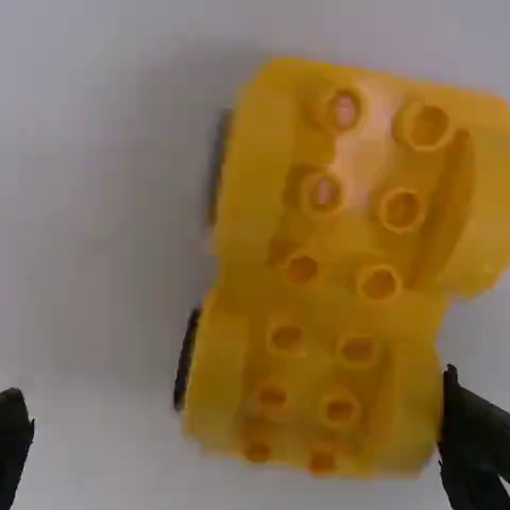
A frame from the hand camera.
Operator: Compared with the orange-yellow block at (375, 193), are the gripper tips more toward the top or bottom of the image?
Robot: bottom
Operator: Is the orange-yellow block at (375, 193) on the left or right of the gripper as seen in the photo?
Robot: right
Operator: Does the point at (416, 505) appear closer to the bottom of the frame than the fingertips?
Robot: yes
